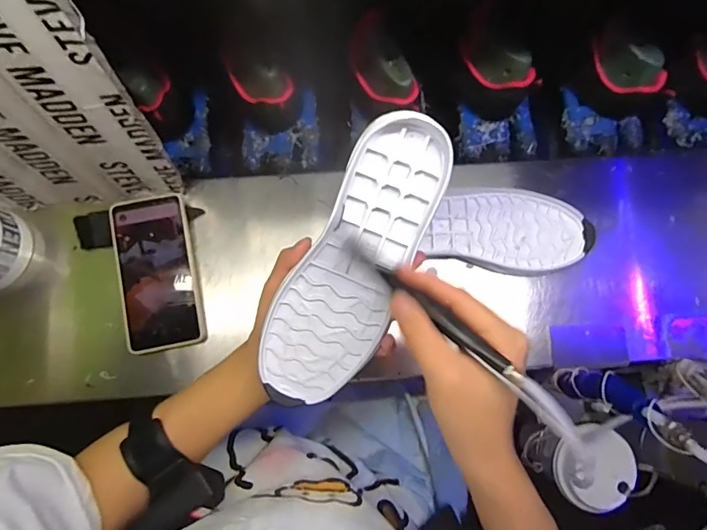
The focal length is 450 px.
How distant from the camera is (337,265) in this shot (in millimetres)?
366

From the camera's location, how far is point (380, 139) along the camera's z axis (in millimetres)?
351

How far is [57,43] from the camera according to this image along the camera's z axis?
318mm

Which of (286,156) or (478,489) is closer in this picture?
(478,489)

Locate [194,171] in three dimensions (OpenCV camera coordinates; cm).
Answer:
(-20.2, -11.9, 58.1)

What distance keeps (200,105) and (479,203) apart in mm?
377

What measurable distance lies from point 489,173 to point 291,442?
385 millimetres

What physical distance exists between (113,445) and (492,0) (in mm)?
610

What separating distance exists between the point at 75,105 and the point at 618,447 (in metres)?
0.621

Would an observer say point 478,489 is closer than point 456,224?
Yes

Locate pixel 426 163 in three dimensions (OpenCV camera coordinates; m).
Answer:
(0.057, -0.079, 0.353)

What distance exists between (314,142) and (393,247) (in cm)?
27.5

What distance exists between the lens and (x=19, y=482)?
0.970ft

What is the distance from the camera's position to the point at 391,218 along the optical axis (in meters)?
0.355

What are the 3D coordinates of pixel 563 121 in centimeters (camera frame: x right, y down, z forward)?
(28.3, -19.4, 60.8)

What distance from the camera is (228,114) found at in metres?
0.768

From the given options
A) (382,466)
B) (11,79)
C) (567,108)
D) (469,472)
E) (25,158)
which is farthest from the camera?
(567,108)

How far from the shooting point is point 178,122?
1.862 ft

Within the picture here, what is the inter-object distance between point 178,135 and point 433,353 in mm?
457

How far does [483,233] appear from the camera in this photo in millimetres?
519

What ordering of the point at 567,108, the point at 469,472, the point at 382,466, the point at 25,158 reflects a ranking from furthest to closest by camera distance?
the point at 567,108
the point at 382,466
the point at 25,158
the point at 469,472

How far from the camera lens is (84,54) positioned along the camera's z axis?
1.074 feet

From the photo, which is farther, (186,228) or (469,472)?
(186,228)
